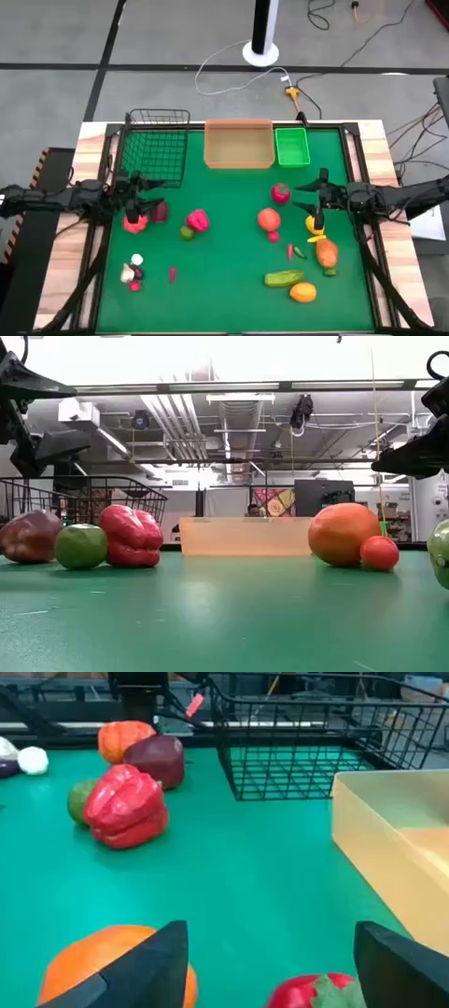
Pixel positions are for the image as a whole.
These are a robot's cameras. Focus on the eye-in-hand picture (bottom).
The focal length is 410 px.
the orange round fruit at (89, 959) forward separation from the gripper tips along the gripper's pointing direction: 63mm
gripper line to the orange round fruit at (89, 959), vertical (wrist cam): 45mm down
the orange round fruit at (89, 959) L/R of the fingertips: left
